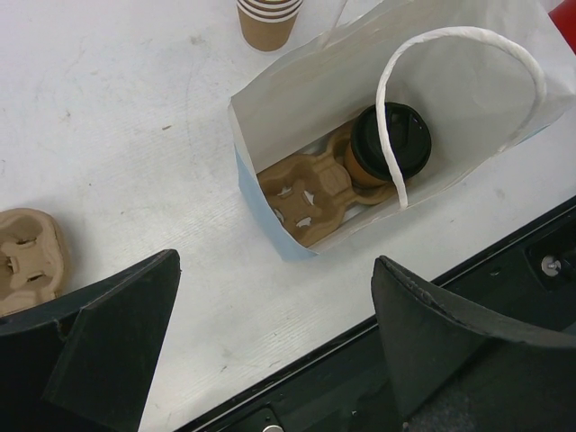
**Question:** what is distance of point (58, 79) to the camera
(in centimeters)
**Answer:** ~45.4 centimeters

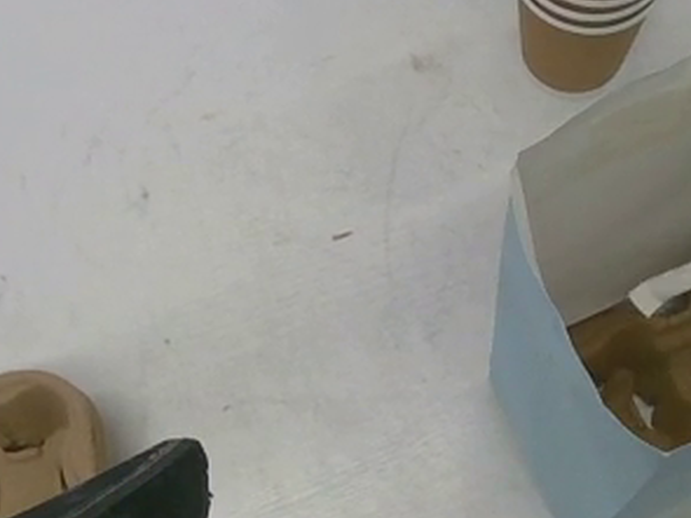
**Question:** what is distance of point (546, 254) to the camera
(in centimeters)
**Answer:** ~38.3 centimeters

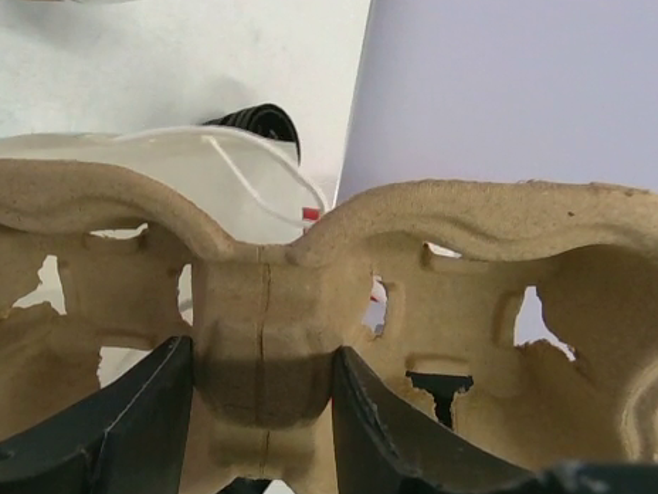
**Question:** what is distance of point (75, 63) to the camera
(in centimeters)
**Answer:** ~48.6 centimeters

